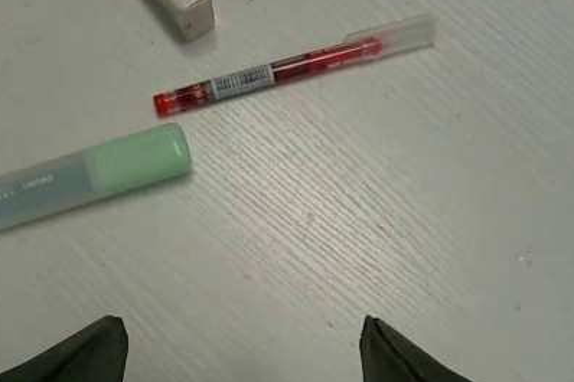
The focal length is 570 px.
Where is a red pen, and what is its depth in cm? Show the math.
Position in the image: (413, 33)
Edges: (155, 102), (432, 28)
Apparent size = √((432 - 155)² + (102 - 28)²) = 287 px
Physical size ≈ 14.0 cm
Depth = focal length × physical size / apparent size = 570 × 14.0 / 287 = 27.8 cm
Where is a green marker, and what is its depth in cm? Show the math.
Position in the image: (153, 156)
Edges: (56, 159), (71, 208)
Apparent size = √((71 - 56)² + (208 - 159)²) = 51 px
Physical size ≈ 2.3 cm
Depth = focal length × physical size / apparent size = 570 × 2.3 / 51 = 25.7 cm
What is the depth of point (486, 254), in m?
0.271
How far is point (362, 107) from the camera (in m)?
0.275
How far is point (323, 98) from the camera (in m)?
0.275
